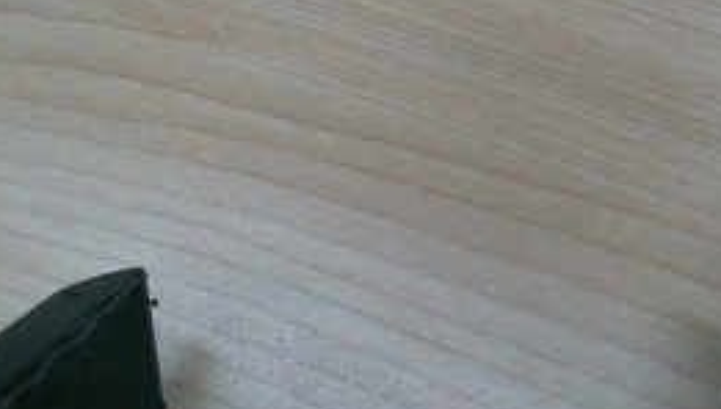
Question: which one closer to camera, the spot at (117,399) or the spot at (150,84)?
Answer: the spot at (117,399)

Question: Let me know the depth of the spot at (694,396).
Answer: around 9.1 centimetres

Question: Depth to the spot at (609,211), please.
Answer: around 10.9 centimetres

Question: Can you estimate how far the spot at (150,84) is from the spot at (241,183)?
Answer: around 3.3 centimetres

